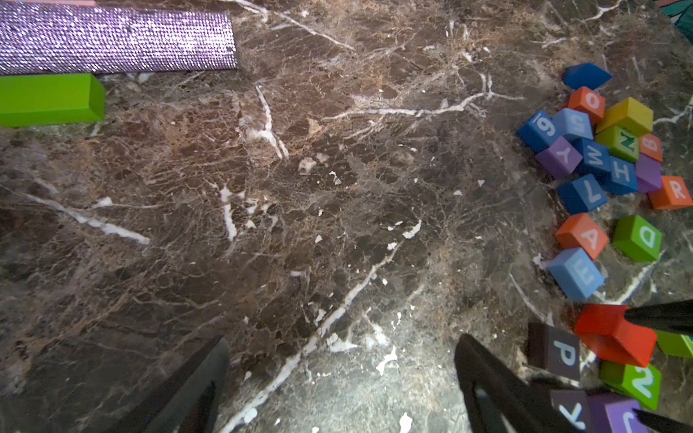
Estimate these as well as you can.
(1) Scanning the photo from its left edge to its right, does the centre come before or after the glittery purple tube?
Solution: after
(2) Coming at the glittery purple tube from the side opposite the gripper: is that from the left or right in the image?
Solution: left
